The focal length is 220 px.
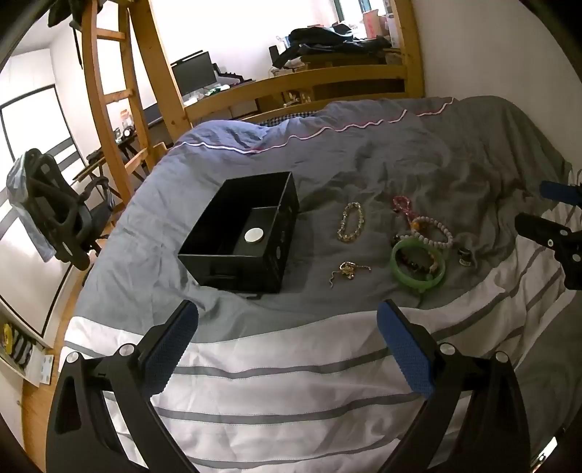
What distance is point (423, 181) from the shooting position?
1.054ft

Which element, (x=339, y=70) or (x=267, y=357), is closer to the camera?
(x=267, y=357)

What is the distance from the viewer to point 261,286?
0.256 m

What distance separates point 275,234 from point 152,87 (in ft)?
2.849

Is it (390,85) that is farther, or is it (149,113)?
(149,113)

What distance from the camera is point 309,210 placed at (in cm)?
36.3

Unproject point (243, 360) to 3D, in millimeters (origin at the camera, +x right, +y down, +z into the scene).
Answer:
(-45, 116, 196)

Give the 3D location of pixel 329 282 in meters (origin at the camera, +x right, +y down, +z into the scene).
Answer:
(0.047, 0.046, 0.254)

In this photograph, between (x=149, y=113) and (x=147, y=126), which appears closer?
(x=147, y=126)

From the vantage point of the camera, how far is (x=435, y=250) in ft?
0.807

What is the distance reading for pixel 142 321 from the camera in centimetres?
22.8

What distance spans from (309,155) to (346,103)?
33.2 cm

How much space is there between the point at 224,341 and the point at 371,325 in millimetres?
151

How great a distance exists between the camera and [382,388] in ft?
0.489

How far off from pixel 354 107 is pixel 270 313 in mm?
669

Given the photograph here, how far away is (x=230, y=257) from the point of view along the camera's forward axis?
231mm

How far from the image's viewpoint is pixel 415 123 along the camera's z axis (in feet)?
1.495

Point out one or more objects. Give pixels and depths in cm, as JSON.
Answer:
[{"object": "open black box", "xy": [242, 233], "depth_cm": 35.7}]
